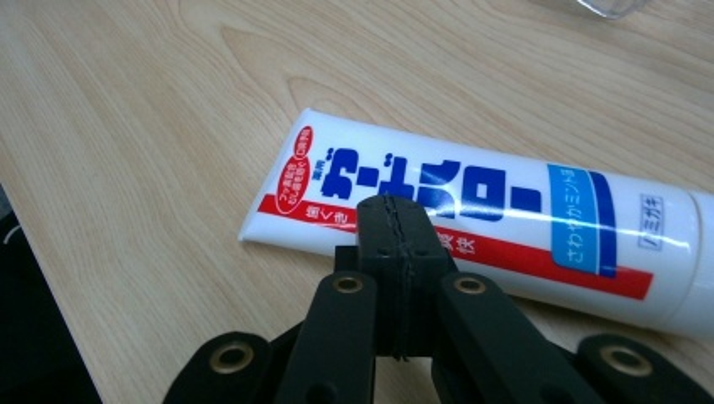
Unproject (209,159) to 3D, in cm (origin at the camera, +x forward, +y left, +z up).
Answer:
(15.9, 6.4, 1.8)

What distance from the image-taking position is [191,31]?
196 mm

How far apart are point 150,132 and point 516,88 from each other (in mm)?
164

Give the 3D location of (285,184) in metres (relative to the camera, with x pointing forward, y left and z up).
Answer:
(0.131, 0.025, 0.006)

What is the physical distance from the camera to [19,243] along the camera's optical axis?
16.5 cm

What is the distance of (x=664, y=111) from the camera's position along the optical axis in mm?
140

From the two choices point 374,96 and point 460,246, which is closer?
point 460,246

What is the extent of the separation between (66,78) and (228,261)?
0.488ft

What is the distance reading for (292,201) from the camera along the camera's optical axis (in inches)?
5.05

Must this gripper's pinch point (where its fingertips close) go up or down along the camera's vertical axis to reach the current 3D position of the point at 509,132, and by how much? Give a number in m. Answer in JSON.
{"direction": "up", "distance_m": 0.034}

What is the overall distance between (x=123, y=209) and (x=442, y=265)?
0.457 feet

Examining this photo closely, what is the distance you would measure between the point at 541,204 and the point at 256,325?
0.100 m

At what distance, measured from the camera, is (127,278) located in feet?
0.459

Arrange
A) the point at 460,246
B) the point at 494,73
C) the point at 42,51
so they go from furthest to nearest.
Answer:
1. the point at 42,51
2. the point at 494,73
3. the point at 460,246

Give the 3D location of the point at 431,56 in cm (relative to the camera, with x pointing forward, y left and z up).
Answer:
(16.6, -3.4, 6.6)

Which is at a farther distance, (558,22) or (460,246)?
(558,22)

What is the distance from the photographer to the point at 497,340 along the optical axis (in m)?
0.055

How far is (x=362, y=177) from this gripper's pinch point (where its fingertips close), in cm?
2.1

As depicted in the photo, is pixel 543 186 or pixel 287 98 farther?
pixel 287 98

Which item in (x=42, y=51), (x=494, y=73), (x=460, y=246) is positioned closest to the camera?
(x=460, y=246)

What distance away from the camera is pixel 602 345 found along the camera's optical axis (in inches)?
2.21

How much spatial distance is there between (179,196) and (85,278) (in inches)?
1.85

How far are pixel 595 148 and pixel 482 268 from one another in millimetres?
70

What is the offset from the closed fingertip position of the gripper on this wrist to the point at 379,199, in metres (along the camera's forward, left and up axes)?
(-0.013, 0.003, 0.007)

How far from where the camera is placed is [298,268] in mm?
133

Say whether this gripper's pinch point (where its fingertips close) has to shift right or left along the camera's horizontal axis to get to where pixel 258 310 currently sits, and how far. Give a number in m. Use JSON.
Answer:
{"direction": "left", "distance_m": 0.043}

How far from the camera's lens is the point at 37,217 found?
0.157 m
